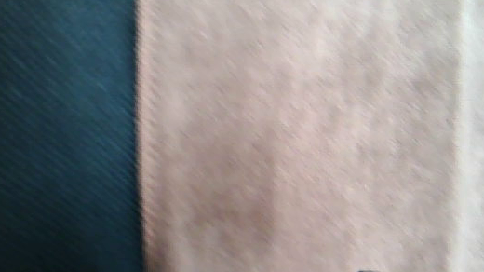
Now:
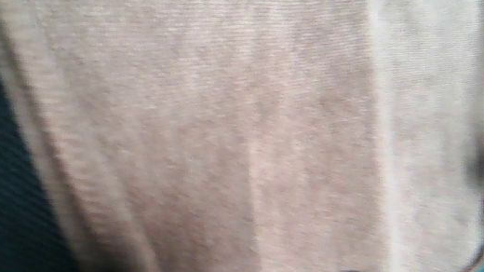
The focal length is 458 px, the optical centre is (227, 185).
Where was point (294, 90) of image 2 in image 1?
[395, 70]
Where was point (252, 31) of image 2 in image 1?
[369, 14]
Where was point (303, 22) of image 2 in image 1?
[409, 14]
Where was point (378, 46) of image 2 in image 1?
[467, 45]
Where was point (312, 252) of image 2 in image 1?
[392, 213]
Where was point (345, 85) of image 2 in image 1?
[436, 73]
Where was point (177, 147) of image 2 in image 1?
[304, 97]
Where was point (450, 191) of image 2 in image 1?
out of view
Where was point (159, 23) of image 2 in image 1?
out of view
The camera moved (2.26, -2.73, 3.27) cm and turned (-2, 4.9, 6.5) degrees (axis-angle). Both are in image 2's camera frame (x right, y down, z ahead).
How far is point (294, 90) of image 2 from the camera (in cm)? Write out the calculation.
In image 1: (395, 70)
Lens distortion: small
Corrected for the turn = (395, 70) rotated by (2, -4.9, -6.5) degrees = (339, 40)
Disparity in y = 40 − 90 = -50 px
Pixels from centre = 40 − 185 = -145 px
Depth = (focal length × move down − pixels from centre × move ahead) / disparity = (458 × (-2.73) − (-145) × 3.27) / (-50) = (-1250.34 − (-474.15)) / (-50) = -776.19 / (-50) = 15.5 cm
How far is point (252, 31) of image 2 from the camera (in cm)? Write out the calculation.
In image 1: (369, 14)
Lens distortion: small
Corrected for the turn = (369, 14) rotated by (2, -4.9, -6.5) degrees = (308, -13)
Disparity in x = 308 − 252 = 56 px
Pixels from centre = 308 − 227 = 81 px
Depth = (focal length × move right − pixels from centre × move ahead) / disparity = (458 × 2.26 − 81 × 3.27) / 56 = (1035.08 − 264.87) / 56 = 770.21 / 56 = 13.8 cm
